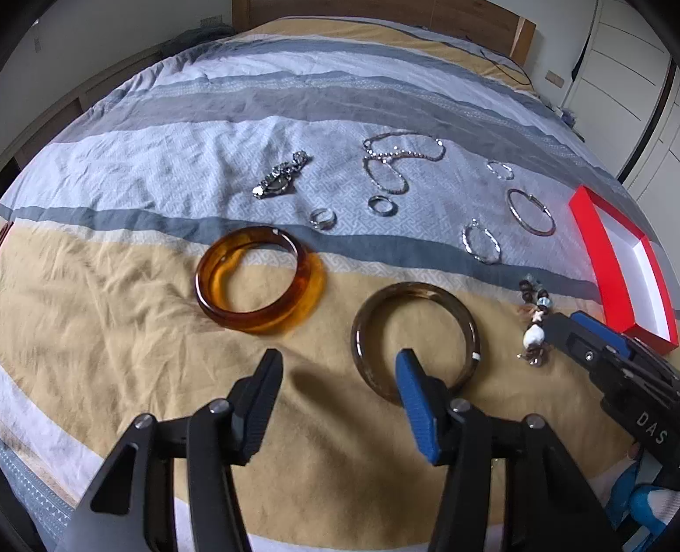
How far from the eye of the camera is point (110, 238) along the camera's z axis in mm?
169

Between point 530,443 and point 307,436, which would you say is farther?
point 307,436

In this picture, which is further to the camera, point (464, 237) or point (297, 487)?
point (464, 237)

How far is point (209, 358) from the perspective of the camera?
0.420 feet

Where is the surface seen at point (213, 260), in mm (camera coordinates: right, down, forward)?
(-85, -11, 167)

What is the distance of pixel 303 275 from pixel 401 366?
0.265 feet

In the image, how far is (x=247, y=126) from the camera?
272mm

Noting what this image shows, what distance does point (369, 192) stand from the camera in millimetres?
213

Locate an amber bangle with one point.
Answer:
(258, 280)

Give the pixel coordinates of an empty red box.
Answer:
(624, 261)

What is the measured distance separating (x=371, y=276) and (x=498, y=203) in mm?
175

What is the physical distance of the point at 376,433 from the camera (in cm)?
11.6

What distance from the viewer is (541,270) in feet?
0.628

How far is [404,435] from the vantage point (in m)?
0.116

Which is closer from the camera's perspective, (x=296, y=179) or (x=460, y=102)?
(x=296, y=179)

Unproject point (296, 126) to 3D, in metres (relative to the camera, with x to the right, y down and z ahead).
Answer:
(-0.050, -0.172, 0.271)

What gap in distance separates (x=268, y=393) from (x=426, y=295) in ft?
0.359

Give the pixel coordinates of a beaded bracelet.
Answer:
[534, 324]

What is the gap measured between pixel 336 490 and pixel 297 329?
0.090 m

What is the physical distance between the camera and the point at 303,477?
0.328 ft

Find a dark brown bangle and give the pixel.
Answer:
(416, 335)
